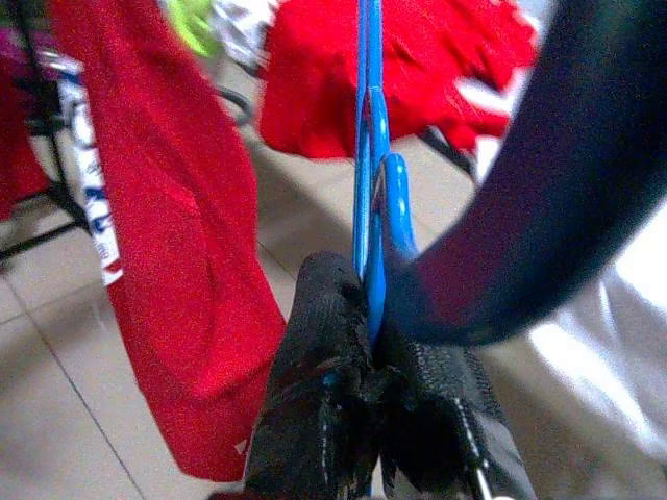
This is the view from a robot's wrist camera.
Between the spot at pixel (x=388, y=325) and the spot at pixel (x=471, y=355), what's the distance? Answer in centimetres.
1.4 cm.
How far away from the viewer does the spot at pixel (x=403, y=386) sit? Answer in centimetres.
6.3 cm.
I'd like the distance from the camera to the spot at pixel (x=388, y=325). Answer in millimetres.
68 mm.
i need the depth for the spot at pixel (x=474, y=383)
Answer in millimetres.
65 mm.
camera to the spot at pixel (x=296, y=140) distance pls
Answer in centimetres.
55.0 cm.
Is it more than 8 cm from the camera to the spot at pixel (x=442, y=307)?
No.
